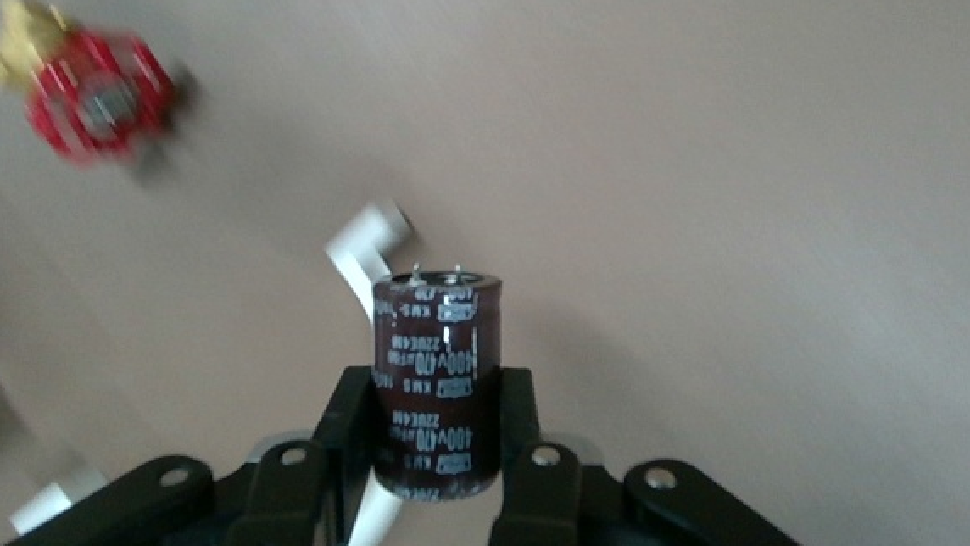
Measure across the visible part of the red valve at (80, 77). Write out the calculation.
True size ≈ 4.5 cm
Edge pixels: (49, 144), (102, 30)
Size in the image = √((102 − 49)² + (144 − 30)²) = 126 px
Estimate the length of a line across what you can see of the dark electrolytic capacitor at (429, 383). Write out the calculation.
True size ≈ 2.8 cm
Edge pixels: (375, 383), (499, 383)
Size in the image = 499 − 375 = 124 px
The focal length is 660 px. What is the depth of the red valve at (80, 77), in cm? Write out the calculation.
Distance from the camera = focal length × true size / size in the image = 660 × 4.5 / 126 = 23.6 cm
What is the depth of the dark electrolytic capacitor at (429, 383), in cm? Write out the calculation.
Distance from the camera = focal length × true size / size in the image = 660 × 2.8 / 124 = 14.9 cm
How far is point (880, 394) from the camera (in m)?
0.240
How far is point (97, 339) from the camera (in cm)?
27.9
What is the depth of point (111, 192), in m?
0.276
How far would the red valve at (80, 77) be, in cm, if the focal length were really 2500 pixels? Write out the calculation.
Distance from the camera = focal length × true size / size in the image = 2500 × 4.5 / 126 = 89.3 cm
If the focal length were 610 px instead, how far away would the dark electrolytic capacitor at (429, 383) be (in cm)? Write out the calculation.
Distance from the camera = focal length × true size / size in the image = 610 × 2.8 / 124 = 13.8 cm
